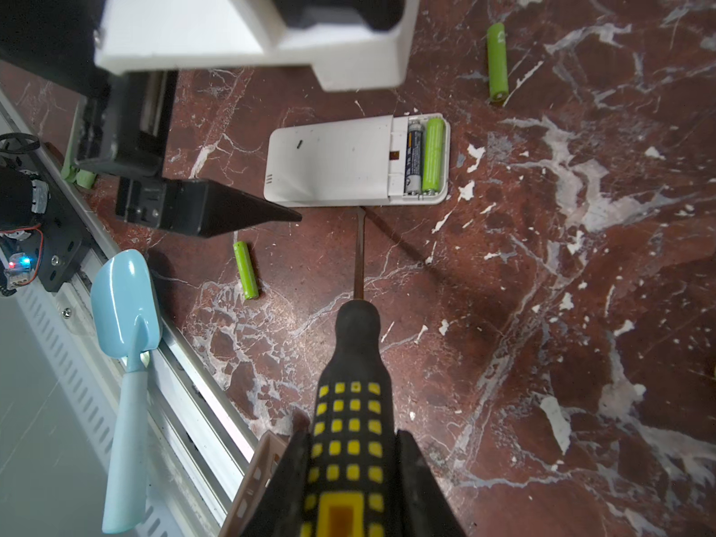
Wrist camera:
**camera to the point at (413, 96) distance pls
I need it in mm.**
214

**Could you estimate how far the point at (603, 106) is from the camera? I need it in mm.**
180

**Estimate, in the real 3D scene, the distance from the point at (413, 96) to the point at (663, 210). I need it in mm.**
157

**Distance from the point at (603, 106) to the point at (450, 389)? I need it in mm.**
178

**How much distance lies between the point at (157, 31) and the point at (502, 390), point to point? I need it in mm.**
211

